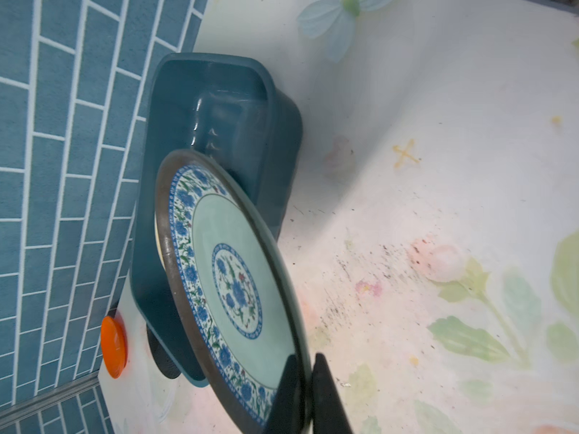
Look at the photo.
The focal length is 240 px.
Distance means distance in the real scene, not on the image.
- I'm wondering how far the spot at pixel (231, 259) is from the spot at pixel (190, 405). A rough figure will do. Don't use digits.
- forty-seven centimetres
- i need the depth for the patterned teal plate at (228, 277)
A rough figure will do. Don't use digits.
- fifteen centimetres
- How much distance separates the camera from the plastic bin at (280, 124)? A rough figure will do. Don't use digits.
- twenty-three centimetres
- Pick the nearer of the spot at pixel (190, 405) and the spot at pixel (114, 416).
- the spot at pixel (190, 405)
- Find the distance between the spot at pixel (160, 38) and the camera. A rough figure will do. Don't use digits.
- forty-two centimetres
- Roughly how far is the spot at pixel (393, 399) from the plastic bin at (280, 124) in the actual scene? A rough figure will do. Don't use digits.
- twenty-seven centimetres
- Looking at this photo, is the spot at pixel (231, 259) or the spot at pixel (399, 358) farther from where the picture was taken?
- the spot at pixel (399, 358)
